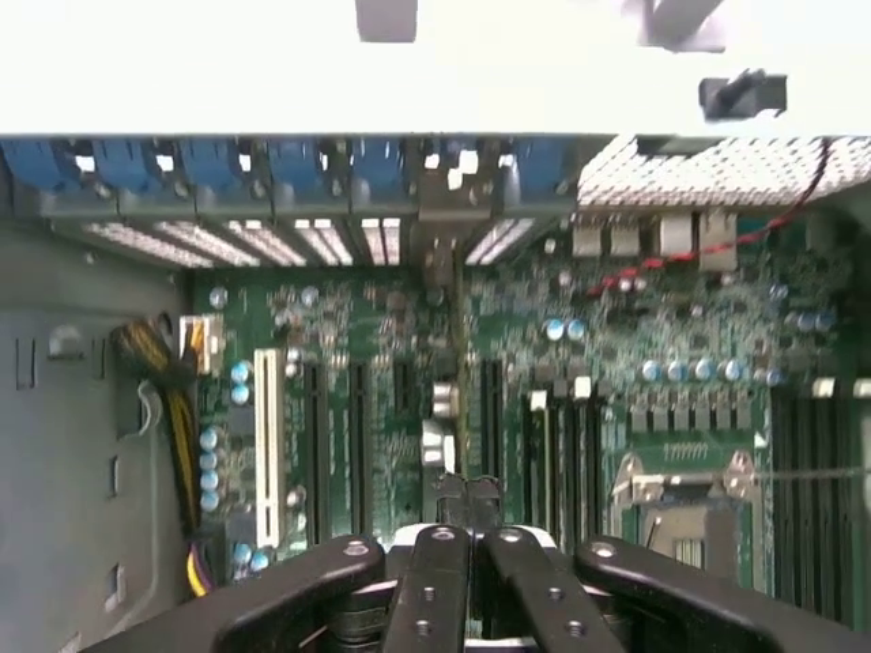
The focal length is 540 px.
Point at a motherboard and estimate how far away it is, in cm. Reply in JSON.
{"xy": [648, 404], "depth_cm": 25.8}
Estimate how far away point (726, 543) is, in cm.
25.8
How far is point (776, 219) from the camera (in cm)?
25.1
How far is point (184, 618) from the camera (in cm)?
8.0
